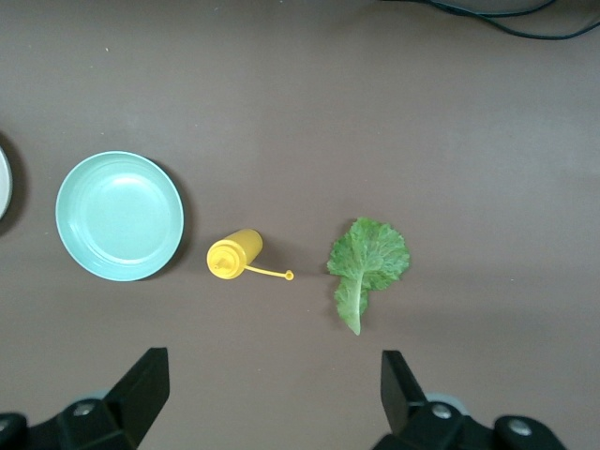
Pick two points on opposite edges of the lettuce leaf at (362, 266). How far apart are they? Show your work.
Actual size: about 14.3 cm
Opposite edges: (336, 303), (391, 227)
Apparent size = sqrt((391 - 336)^2 + (303 - 227)^2) = 94 px
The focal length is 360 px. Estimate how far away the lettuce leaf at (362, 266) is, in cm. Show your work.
Distance from the camera = focal length * actual size / apparent size = 360 * 14.3 / 94 = 54.8 cm
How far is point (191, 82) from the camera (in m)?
0.548
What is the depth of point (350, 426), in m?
0.600
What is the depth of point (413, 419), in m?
0.102
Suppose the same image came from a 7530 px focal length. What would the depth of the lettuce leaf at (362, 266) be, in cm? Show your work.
Distance from the camera = focal length * actual size / apparent size = 7530 * 14.3 / 94 = 1145.5 cm
